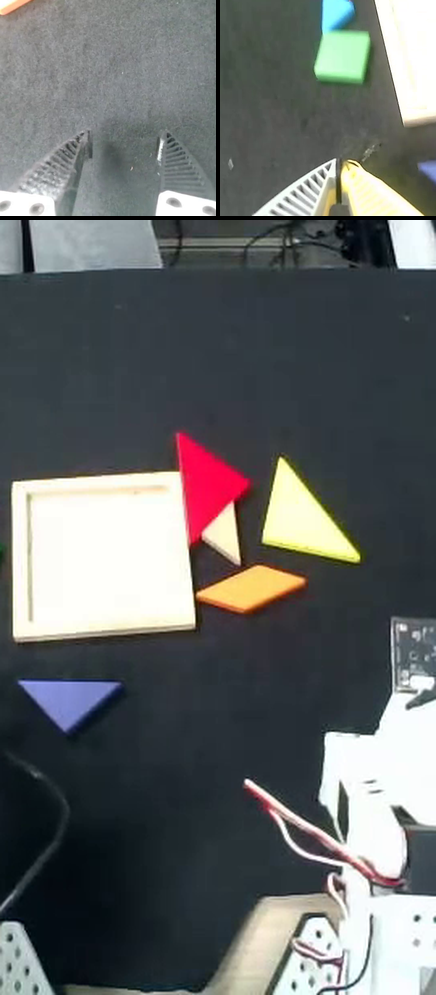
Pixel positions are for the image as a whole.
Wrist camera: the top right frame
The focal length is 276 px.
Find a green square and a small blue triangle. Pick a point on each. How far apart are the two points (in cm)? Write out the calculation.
Green square: pixel (341, 55), depth ≈ 20.3 cm
Small blue triangle: pixel (335, 7), depth ≈ 22.0 cm
Difference across the image ≈ 4.2 cm
Depth difference = 22.0 − 20.3 = 1.7 cm
Total distance = √(difference across the image² + depth difference²) = √(4.2² + 1.7²) = 4.5 cm
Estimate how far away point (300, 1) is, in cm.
23.9
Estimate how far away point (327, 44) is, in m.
0.209
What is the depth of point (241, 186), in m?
0.186
